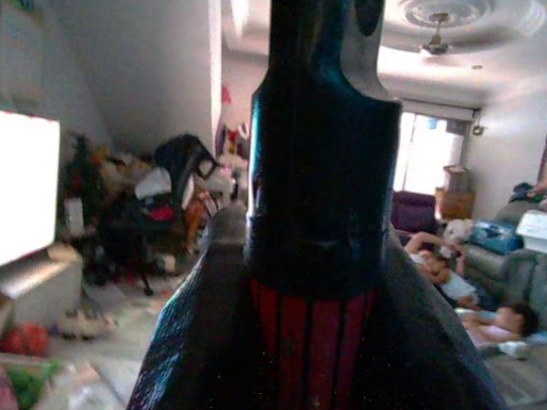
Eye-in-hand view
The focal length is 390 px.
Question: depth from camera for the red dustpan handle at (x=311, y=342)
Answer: 0.06 m.

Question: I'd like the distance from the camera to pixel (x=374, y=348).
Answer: 0.06 m.

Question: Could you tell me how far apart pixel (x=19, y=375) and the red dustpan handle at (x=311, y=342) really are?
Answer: 1.13 m.

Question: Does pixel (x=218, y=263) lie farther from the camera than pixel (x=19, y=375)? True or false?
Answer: False.

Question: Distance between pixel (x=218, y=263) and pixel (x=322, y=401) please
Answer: 0.03 m.

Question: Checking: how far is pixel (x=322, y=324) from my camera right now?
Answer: 0.06 m.

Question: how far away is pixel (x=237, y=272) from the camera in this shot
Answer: 0.07 m.

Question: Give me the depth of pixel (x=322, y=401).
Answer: 0.06 m.

